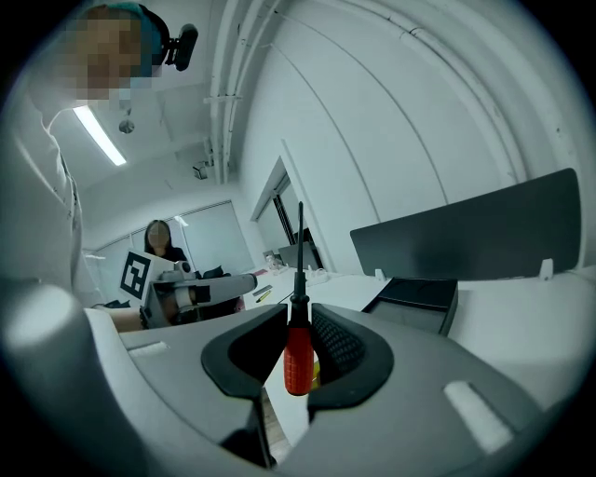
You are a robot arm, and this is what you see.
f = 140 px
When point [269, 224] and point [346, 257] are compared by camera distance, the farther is point [269, 224].
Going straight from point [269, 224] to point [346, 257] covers 5.8 ft.
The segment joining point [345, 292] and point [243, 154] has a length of 8.3 ft.
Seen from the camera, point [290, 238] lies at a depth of 6.2 ft.
